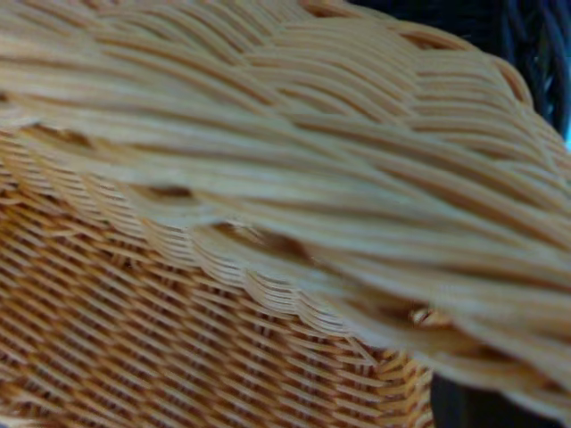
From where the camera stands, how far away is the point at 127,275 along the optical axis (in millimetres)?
221

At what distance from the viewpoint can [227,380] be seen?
20.6cm
